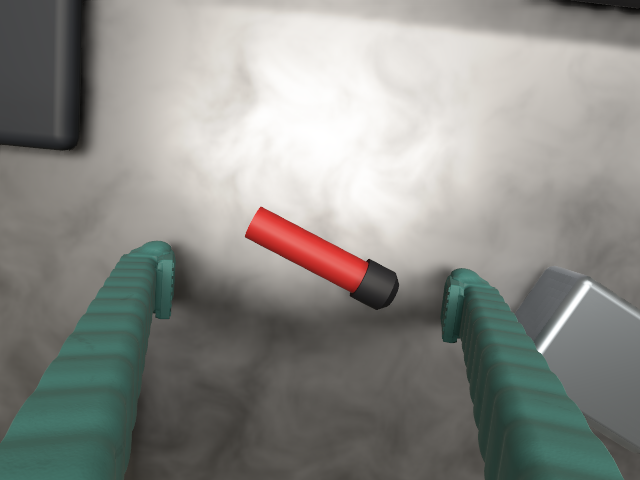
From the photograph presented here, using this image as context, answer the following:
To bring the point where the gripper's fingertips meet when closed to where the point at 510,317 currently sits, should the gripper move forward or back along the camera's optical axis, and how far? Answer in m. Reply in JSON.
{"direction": "back", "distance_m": 0.094}

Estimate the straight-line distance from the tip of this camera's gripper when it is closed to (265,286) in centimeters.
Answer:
4.5

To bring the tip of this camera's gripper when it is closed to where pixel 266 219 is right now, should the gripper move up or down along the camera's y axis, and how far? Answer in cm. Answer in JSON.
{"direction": "up", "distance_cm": 4.8}

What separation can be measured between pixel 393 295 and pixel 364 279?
0.025 m

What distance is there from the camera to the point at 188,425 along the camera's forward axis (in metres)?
0.341

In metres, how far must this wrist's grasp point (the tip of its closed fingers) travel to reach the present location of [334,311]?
0.043

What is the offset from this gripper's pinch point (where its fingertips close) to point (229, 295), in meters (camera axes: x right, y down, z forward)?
(-0.064, 0.010, 0.028)

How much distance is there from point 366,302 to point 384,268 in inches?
1.12

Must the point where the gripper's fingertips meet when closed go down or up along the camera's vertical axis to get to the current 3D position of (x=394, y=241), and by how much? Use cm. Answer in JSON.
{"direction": "up", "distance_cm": 3.3}

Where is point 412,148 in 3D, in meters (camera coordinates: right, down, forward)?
(0.071, -0.070, 0.318)

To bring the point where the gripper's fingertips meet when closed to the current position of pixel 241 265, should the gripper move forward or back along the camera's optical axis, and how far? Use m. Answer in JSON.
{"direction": "forward", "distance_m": 0.025}

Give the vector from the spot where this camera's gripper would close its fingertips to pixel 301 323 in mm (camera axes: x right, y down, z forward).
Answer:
(-8, 33, 32)

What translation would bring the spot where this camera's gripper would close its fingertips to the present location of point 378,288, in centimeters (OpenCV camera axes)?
(4.9, 0.1, -0.3)

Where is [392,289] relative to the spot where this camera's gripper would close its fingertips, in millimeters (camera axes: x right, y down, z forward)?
(59, 2, -1)

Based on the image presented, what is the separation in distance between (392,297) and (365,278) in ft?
0.083

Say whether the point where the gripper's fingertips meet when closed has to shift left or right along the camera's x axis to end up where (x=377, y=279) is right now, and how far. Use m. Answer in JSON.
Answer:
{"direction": "right", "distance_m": 0.048}

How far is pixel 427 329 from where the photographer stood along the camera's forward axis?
33.7 cm

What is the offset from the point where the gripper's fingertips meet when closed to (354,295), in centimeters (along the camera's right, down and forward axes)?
(3.2, 0.7, 0.4)

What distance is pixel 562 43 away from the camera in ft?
1.023

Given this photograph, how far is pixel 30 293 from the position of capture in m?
0.324
